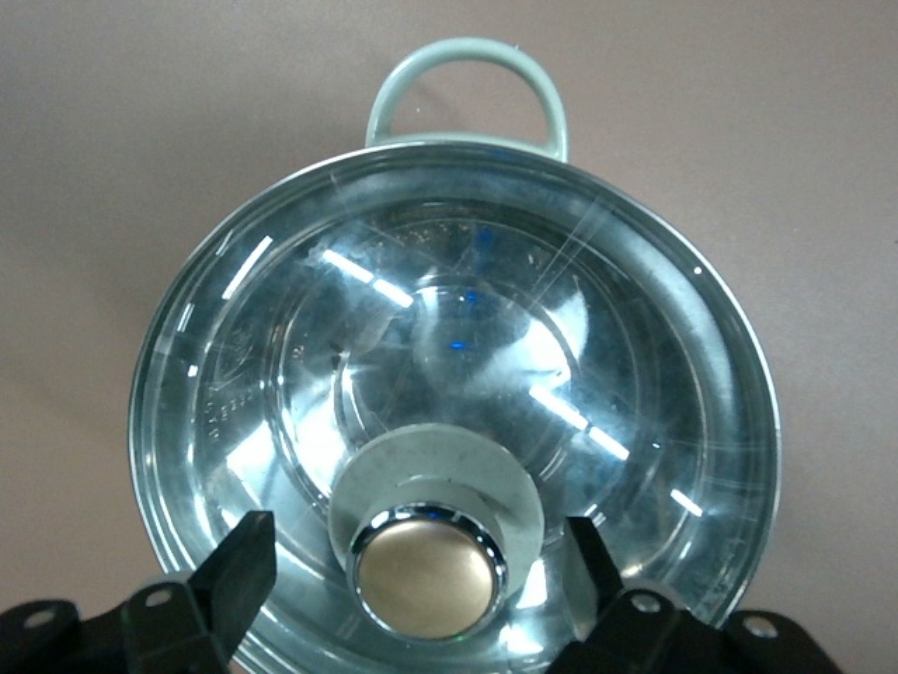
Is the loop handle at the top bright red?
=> No, the loop handle at the top is pale green.
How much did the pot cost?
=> I can't tell the pot's price from the photo.
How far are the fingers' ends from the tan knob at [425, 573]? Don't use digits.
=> Sixteen millimetres.
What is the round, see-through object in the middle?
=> It is a clear glass lid on a pot.
